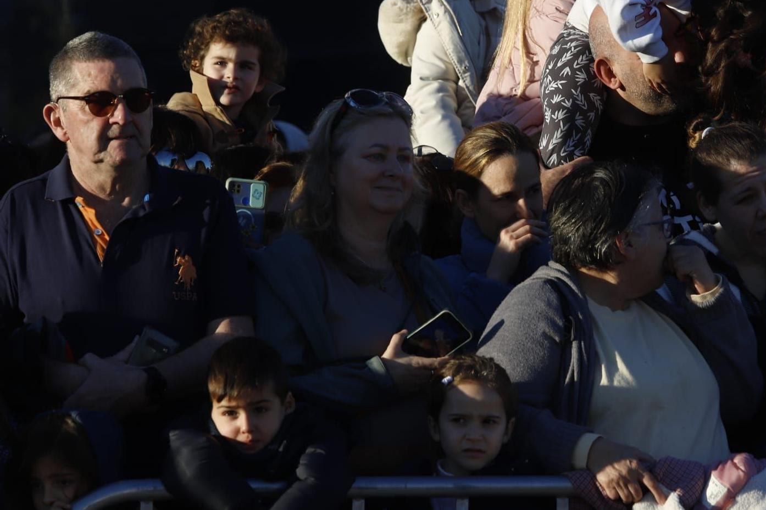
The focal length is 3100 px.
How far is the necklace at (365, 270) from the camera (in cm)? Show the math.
Edge pixels: (338, 264), (397, 280)
Physical size ≈ 18.3 cm
Size in the image = √((397 - 338)² + (280 - 264)²) = 61 px
Distance from the camera = focal length · physical size / size in the image = 3100 · 18.3 / 61 = 930.0 cm
